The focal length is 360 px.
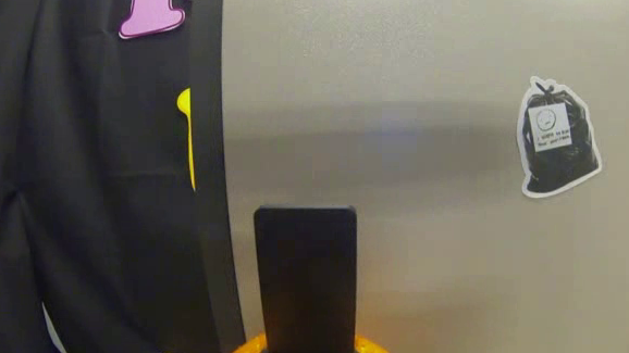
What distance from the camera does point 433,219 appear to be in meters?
0.140

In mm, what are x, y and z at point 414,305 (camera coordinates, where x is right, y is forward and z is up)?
(47, 147, -69)

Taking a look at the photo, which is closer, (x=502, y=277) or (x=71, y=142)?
(x=502, y=277)

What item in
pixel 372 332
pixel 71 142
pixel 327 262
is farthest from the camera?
pixel 71 142

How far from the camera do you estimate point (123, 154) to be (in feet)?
2.058

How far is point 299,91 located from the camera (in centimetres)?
14.0

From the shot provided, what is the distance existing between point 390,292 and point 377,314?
15mm

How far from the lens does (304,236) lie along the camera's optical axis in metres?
0.108

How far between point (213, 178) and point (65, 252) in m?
0.766

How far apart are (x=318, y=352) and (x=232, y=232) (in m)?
0.072

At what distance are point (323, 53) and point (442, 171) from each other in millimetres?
74

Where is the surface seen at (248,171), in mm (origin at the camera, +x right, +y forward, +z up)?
(-29, 149, 3)

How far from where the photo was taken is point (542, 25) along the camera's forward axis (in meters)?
0.118

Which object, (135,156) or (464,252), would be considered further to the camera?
(135,156)

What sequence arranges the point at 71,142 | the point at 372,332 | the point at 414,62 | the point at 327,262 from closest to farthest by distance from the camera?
the point at 327,262 < the point at 414,62 < the point at 372,332 < the point at 71,142

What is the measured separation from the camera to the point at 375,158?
0.139 metres

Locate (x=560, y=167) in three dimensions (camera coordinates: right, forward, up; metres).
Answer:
(0.109, 0.125, 0.005)

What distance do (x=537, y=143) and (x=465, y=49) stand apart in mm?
55

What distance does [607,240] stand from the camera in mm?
127

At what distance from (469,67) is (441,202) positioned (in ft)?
0.215

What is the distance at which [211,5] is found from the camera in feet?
0.467

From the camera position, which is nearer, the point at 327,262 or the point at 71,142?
the point at 327,262

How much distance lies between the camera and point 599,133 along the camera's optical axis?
119 mm
